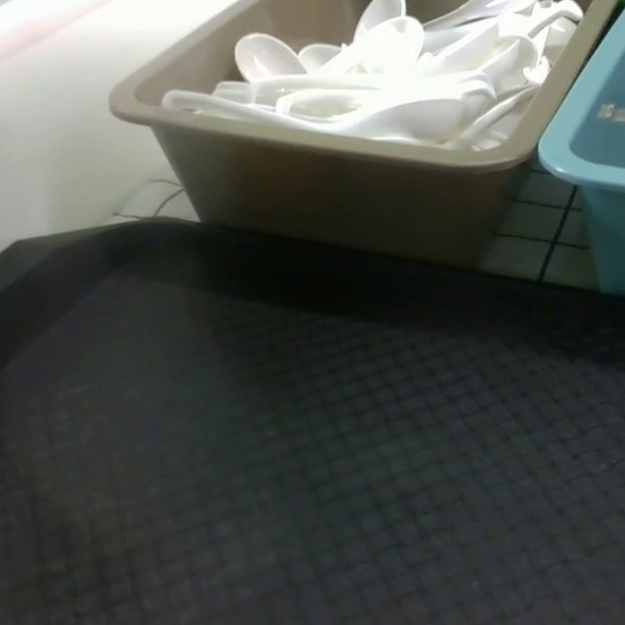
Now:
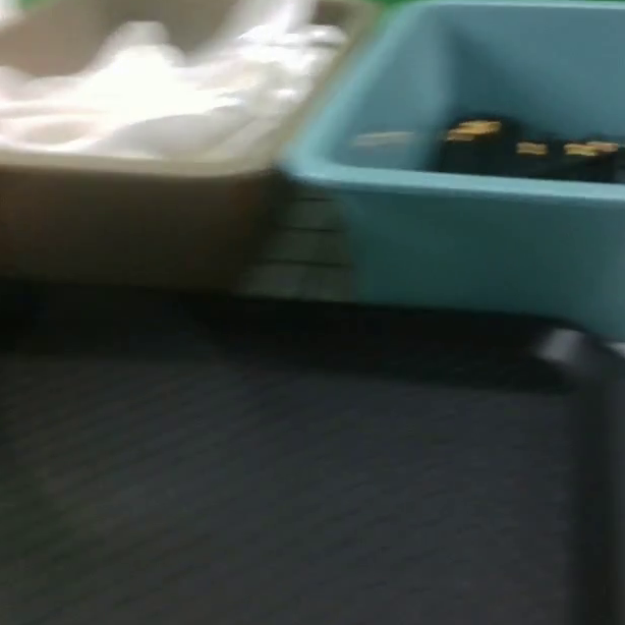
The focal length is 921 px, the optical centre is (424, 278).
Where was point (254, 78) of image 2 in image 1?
[505, 56]
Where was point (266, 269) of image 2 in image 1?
[501, 244]
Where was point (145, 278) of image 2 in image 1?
[393, 248]
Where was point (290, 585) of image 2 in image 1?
[526, 565]
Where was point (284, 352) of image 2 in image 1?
[520, 332]
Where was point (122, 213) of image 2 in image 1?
[381, 190]
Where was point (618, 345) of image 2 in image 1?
out of view
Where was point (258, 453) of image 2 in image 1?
[495, 431]
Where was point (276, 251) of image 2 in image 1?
[511, 226]
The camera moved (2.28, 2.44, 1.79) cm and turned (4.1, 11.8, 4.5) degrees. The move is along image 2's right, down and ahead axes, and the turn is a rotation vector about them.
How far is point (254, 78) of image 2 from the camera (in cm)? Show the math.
In image 1: (505, 56)
Lens distortion: small
Corrected for the turn = (505, 56) rotated by (-4.1, -11.8, -4.5) degrees = (300, 126)
Parallax in y = 126 - 78 = 48 px
Pixels from centre = 126 - 278 = -152 px
Depth = (focal length * move down - pixels from centre * move ahead) / parallax = (921 * 2.44 - (-152) * 1.79) / 48 = (2247.24 - (-272.08)) / 48 = 2519.32 / 48 = 52.5 cm
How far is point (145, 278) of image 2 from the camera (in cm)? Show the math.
In image 1: (393, 248)
Lens distortion: small
Corrected for the turn = (393, 248) rotated by (-4.1, -11.8, -4.5) degrees = (199, 324)
Parallax in x = 199 - 145 = 54 px
Pixels from centre = 199 - 424 = -225 px
Depth = (focal length * move right - pixels from centre * move ahead) / parallax = (921 * 2.28 - (-225) * 1.79) / 54 = (2099.88 - (-402.75)) / 54 = 2502.63 / 54 = 46.3 cm
